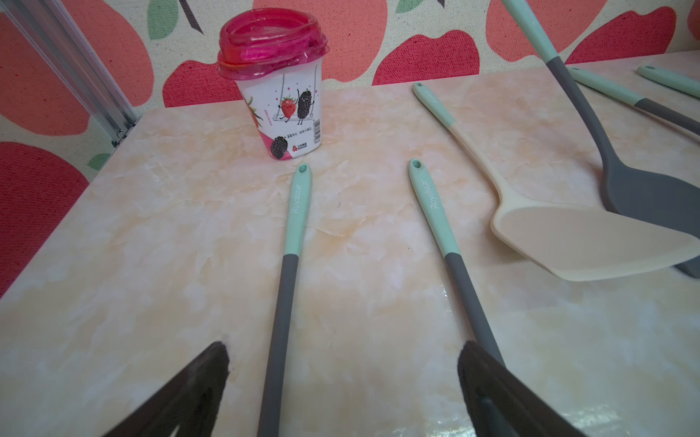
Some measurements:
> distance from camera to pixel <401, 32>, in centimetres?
35.2
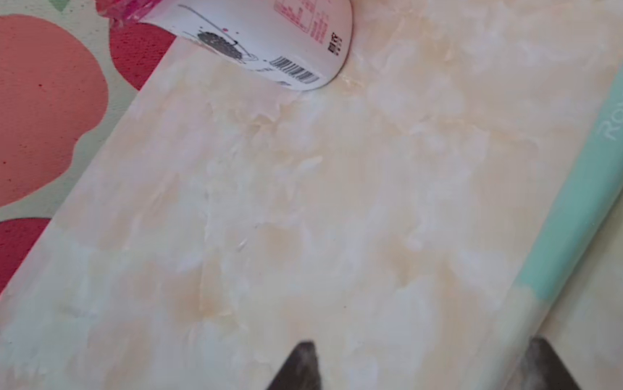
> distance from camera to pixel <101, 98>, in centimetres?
54.4
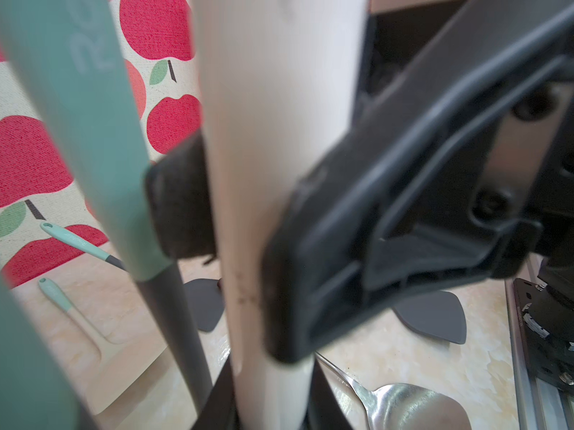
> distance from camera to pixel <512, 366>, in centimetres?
36.0
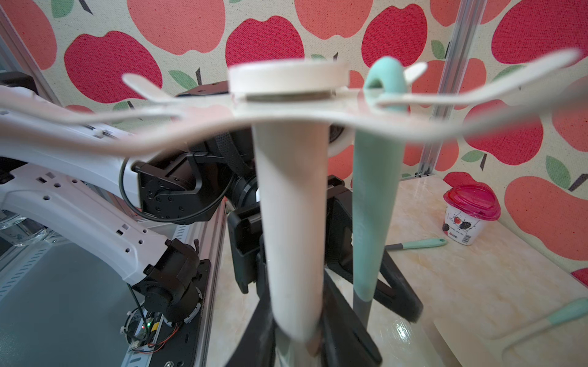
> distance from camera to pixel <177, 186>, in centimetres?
21.1
